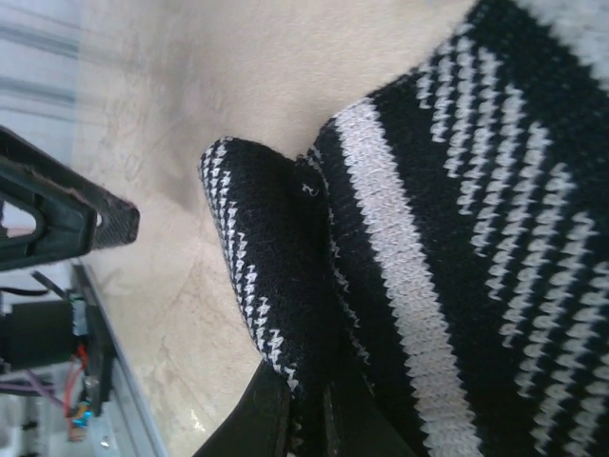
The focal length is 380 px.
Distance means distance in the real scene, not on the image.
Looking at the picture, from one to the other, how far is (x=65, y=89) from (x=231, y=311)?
1.920 ft

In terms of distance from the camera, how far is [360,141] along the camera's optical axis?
80 mm

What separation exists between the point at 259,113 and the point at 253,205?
0.067 metres

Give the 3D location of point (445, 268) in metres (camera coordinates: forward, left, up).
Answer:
(0.066, -0.025, -0.008)

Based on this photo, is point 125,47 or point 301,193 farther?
point 125,47

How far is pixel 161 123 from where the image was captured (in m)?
0.224

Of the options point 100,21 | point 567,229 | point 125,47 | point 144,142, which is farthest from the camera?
point 100,21

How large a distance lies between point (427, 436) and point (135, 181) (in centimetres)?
25.3

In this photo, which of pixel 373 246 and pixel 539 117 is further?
pixel 373 246

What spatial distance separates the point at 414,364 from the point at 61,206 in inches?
4.13

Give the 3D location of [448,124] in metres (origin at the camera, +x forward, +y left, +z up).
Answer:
(0.066, -0.026, 0.018)

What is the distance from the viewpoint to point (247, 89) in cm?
14.3

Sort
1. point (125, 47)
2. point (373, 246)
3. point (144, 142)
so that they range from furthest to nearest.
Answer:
point (125, 47) → point (144, 142) → point (373, 246)

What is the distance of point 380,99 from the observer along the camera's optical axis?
7.7cm

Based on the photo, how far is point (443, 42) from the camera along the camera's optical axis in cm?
7.4

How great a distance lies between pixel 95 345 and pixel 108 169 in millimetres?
156

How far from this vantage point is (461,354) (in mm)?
63

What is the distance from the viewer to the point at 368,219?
77 mm

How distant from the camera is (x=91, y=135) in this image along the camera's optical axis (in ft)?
1.376

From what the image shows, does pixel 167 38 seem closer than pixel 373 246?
No

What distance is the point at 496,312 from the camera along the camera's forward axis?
0.059 m

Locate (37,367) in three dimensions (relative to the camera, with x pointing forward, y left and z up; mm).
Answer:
(348, 248, -133)

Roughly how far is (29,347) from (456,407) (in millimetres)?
388
